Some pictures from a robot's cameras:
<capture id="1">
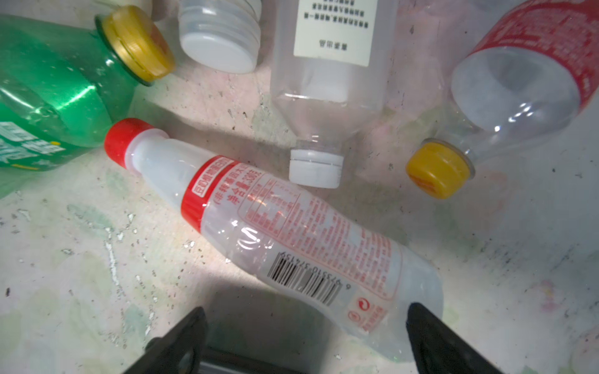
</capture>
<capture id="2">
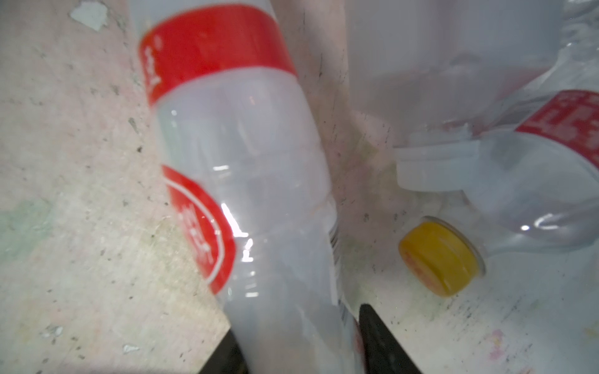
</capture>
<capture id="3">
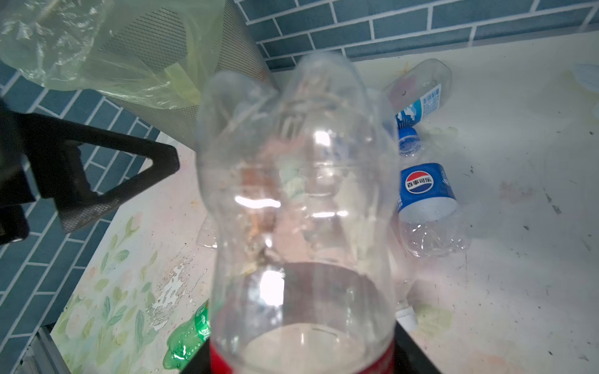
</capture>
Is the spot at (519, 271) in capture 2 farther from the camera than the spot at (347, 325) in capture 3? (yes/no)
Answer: yes
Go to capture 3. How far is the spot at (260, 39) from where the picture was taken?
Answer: 48.1 centimetres
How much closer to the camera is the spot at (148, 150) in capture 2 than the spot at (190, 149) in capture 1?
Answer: 2.8 centimetres
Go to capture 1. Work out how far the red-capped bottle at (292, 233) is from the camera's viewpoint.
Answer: 10.3 centimetres
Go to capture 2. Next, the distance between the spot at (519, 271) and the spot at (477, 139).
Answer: 14.7 centimetres
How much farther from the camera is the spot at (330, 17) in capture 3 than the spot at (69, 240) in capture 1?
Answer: 23.4 centimetres
